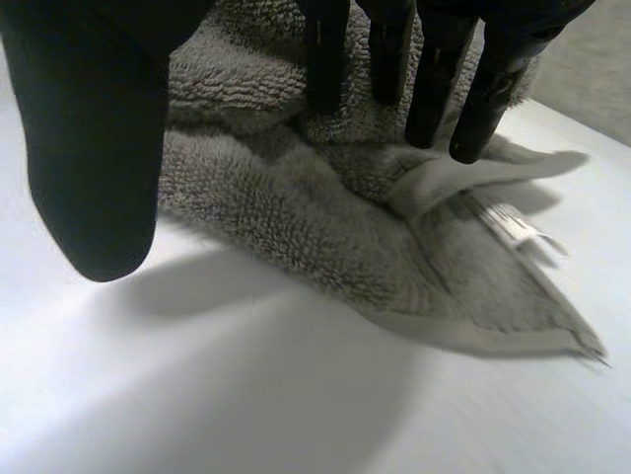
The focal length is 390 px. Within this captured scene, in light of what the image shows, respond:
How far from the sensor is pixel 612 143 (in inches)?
20.58

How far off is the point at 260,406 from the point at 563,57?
2.078ft

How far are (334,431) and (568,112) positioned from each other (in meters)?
0.601

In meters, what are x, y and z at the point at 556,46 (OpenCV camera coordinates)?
(0.355, -0.271, 0.558)

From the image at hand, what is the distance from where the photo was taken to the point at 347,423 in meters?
0.183

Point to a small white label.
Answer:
[513,225]

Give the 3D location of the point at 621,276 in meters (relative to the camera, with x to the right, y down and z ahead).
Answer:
(0.246, 0.033, 0.305)

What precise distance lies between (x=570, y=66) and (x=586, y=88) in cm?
3.8

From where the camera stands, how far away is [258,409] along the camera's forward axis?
0.588 feet

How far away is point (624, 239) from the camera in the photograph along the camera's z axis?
1.113 feet

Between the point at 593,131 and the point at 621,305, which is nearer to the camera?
the point at 621,305

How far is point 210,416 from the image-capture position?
173 mm

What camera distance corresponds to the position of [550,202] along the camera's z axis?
13.90 inches

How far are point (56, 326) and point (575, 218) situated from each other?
397mm

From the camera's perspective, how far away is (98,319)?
19.2cm

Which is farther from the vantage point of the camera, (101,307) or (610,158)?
(610,158)

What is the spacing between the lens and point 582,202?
367 mm

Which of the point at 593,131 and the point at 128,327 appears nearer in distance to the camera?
the point at 128,327
